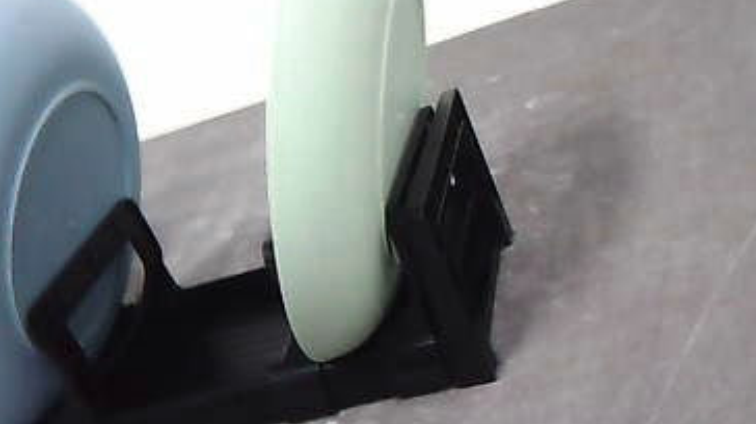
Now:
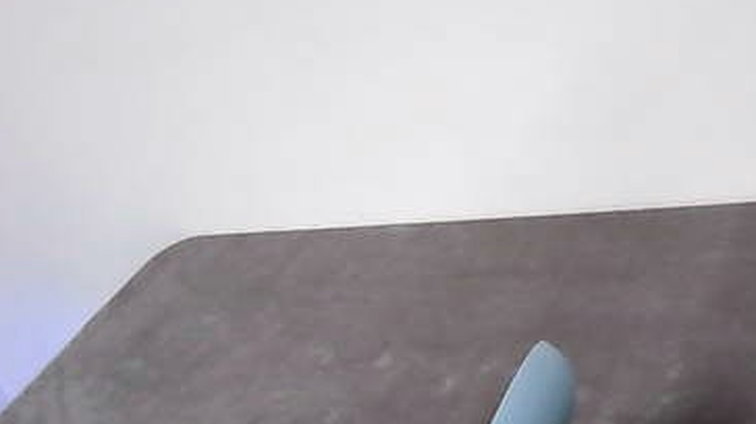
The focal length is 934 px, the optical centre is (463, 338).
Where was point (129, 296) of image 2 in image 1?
out of view
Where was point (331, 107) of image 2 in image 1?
out of view
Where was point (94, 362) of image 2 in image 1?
out of view
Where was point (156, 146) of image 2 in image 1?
out of view
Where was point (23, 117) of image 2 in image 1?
out of view
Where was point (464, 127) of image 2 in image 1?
hidden
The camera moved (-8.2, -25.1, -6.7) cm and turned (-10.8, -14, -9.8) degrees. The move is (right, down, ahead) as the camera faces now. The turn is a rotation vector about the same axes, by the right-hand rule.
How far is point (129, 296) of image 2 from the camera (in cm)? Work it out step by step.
Match in image 1: out of view, so can't triangulate
Estimated depth ≈ 106.0 cm
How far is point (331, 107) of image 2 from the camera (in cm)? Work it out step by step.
Match in image 1: out of view, so can't triangulate
Estimated depth ≈ 90.7 cm
